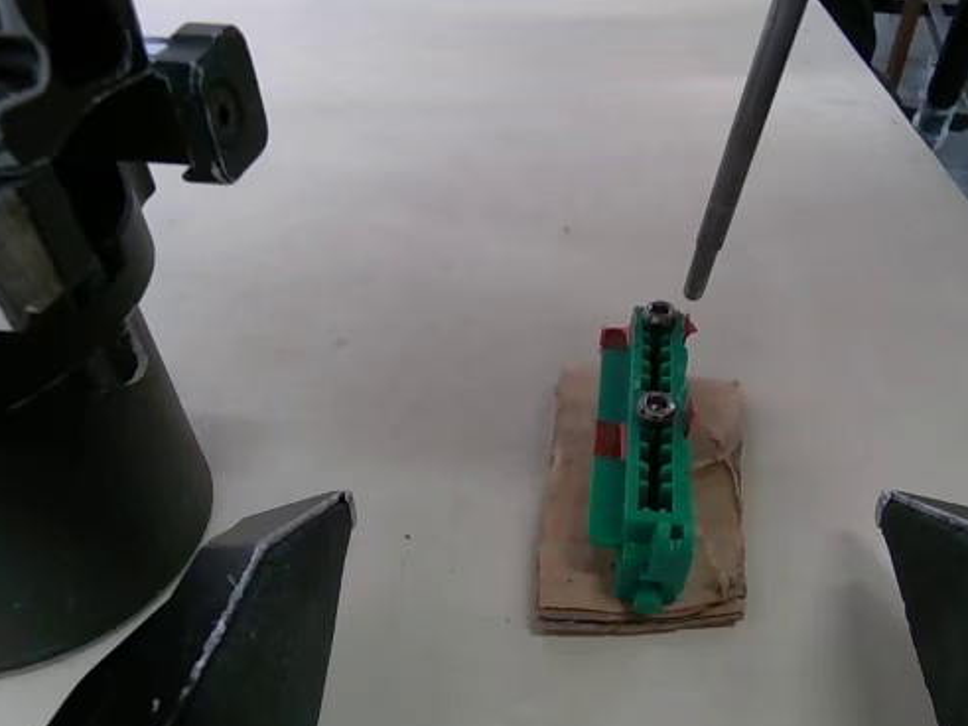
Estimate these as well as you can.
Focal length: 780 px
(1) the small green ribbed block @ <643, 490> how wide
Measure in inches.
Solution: 0.5in.
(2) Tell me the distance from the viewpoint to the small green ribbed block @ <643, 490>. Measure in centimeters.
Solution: 9.9cm.
